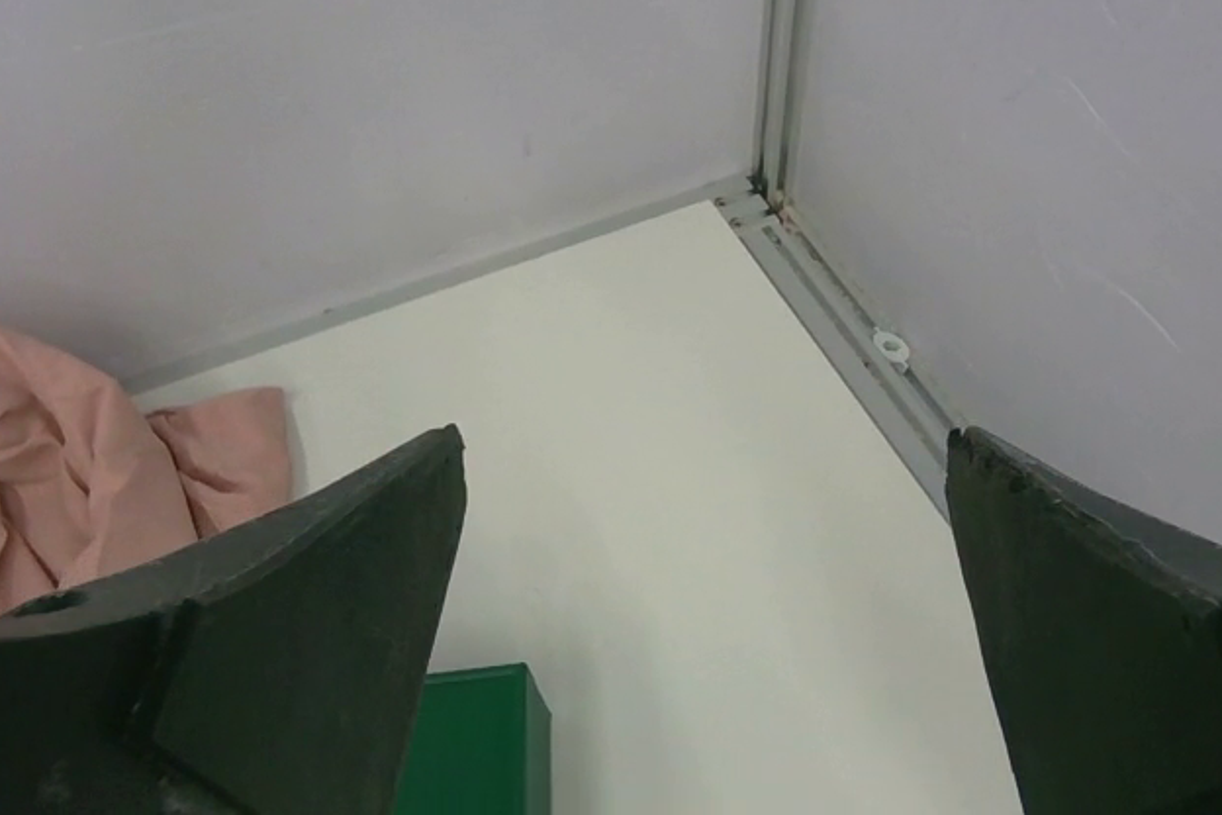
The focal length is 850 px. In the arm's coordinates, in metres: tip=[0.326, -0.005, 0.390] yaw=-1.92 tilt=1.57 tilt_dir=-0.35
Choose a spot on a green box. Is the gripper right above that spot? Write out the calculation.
Green box: pixel (474, 765)
Going straight down, the gripper lands: below the picture
Error right in the picture: about -0.109 m
Error up in the picture: about 0.013 m
Picture right, in the arm's axes = (cos(yaw), sin(yaw)) = (cos(-1.92), sin(-1.92)) = (-0.342, -0.940)
Picture up, in the arm's axes = (-sin(yaw), cos(yaw)) = (0.940, -0.342)
Move = error right * picture right + error up * picture up = -0.109 * (-0.342, -0.940) + 0.013 * (0.940, -0.342) = (0.049, 0.098) m
New position = tip + move = (0.326, -0.005) + (0.049, 0.098) = (0.375, 0.093) m
Length of the move = sqrt(0.049^2 + 0.098^2) = 0.110 m
Lined up (within 0.02 m)? 0.110 >= 0.02, so no
